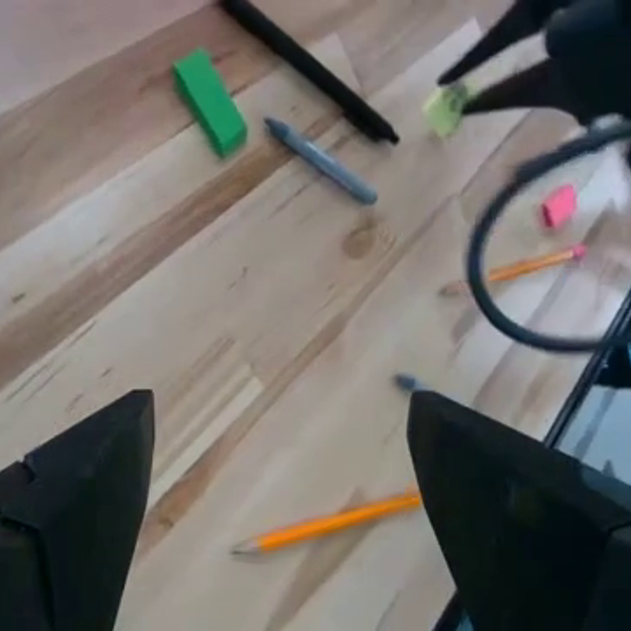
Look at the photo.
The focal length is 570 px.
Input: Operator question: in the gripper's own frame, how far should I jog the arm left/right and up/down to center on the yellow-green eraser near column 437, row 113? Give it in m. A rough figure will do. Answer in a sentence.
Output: It's 0.12 m to the right and 0.06 m up in the gripper's frame.
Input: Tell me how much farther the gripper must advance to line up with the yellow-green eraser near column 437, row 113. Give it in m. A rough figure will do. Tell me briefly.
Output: It's 0.31 m.
